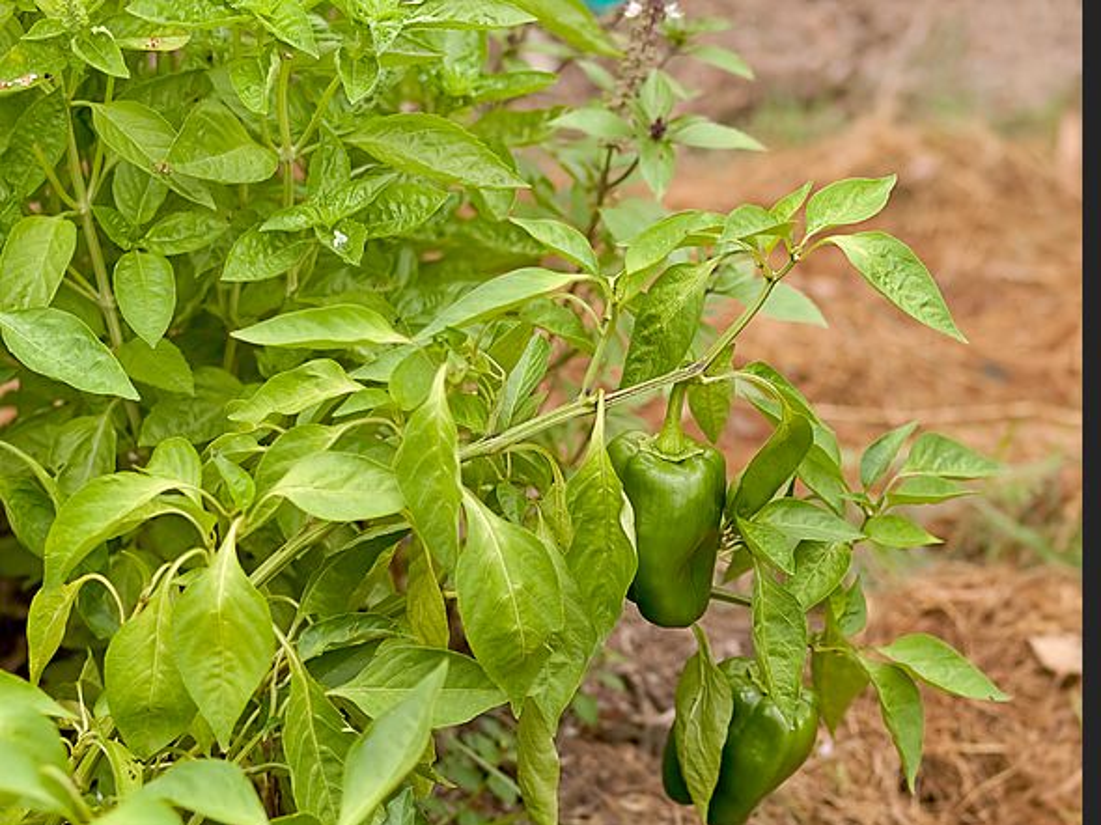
Along its longest axis, how long is the green leaf at (599, 534), in m?
0.11 m
What length does the hanging green pepper at (672, 516) have, in m?
0.12 m
